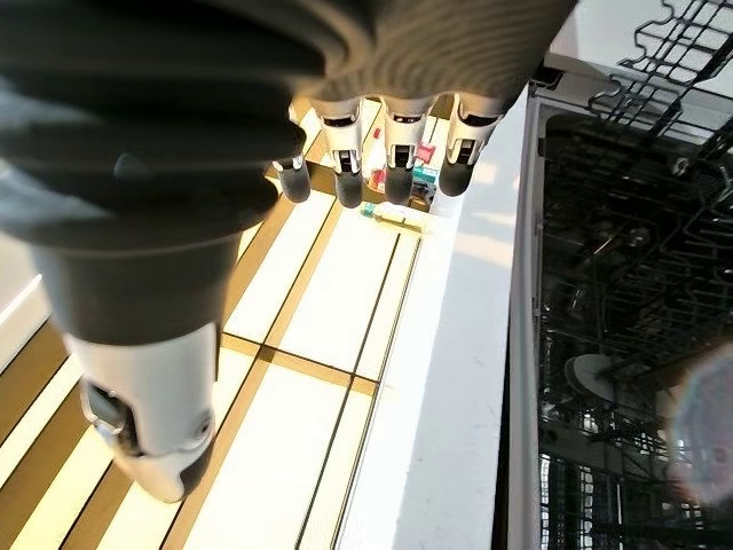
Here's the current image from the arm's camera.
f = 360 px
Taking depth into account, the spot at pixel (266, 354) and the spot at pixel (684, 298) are 25.9 inches apart.
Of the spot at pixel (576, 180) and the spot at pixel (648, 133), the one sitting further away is the spot at pixel (576, 180).
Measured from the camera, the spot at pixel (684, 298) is 15.2 inches away.
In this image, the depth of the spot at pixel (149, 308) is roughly 2.4 inches.
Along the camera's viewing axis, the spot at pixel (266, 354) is 29.6 inches out.
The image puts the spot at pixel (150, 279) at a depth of 2.3 inches.
